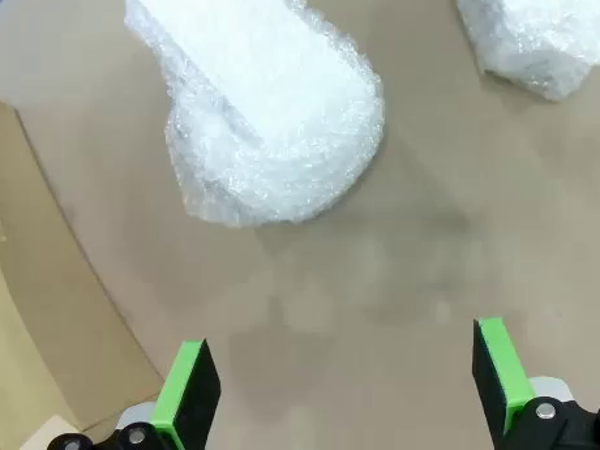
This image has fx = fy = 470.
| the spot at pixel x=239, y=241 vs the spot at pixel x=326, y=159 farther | The spot at pixel x=239, y=241 |
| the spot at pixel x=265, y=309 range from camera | 25.9 cm |
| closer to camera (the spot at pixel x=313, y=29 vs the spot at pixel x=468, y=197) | The spot at pixel x=313, y=29 |
